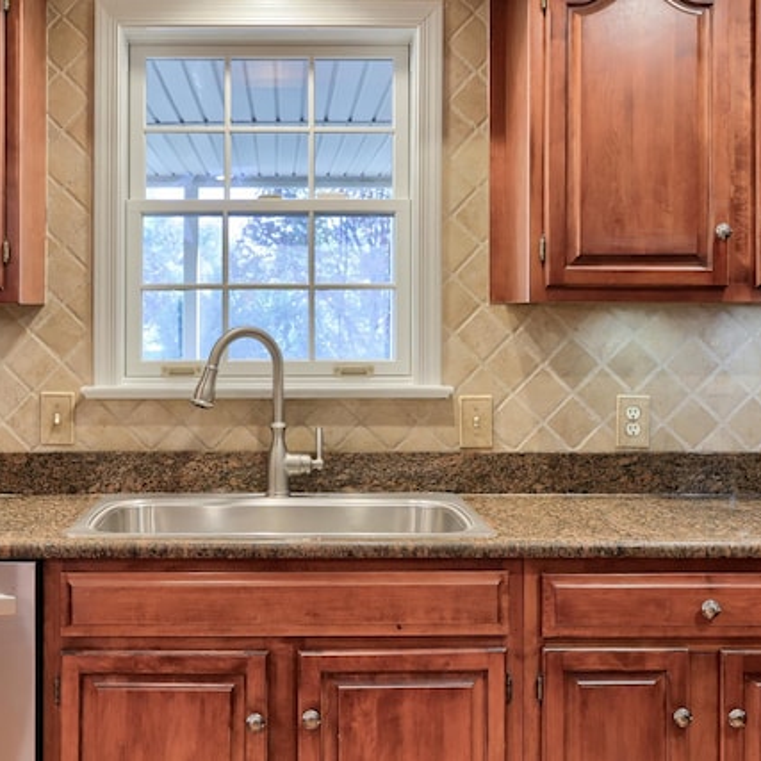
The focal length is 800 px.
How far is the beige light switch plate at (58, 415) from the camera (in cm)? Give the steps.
Edge pixels: (58, 391), (57, 446)
True size ≈ 14.2 cm
Size in pixels = √((58 - 57)² + (446 - 391)²) = 55 px
Distance from the camera = focal length · true size / size in pixels = 800 · 14.2 / 55 = 206.5 cm
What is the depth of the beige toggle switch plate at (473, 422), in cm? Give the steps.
Edge pixels: (475, 394), (475, 449)
True size ≈ 14.3 cm
Size in pixels = 449 - 394 = 55 px
Distance from the camera = focal length · true size / size in pixels = 800 · 14.3 / 55 = 208.0 cm
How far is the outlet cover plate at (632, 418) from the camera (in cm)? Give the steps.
Edge pixels: (632, 395), (632, 449)
True size ≈ 14.0 cm
Size in pixels = 449 - 395 = 54 px
Distance from the camera = focal length · true size / size in pixels = 800 · 14.0 / 54 = 207.4 cm
